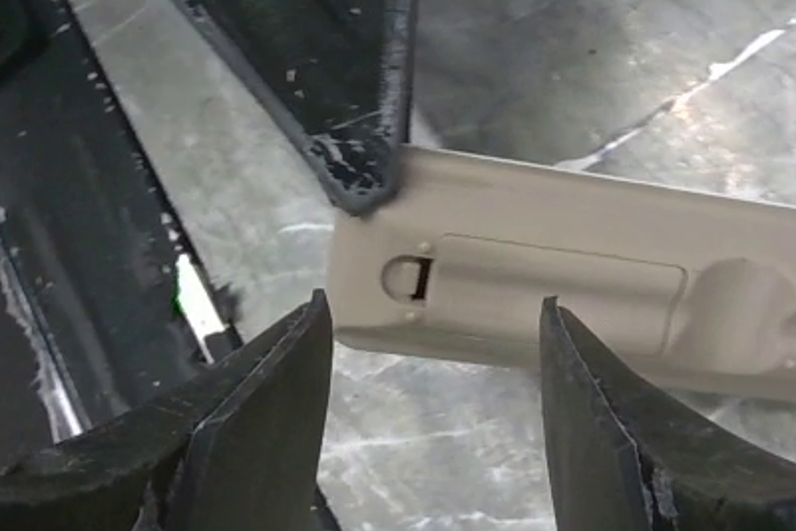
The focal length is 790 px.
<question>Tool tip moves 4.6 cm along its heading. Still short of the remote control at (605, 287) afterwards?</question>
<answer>no</answer>
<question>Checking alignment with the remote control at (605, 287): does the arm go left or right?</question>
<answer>Right!</answer>
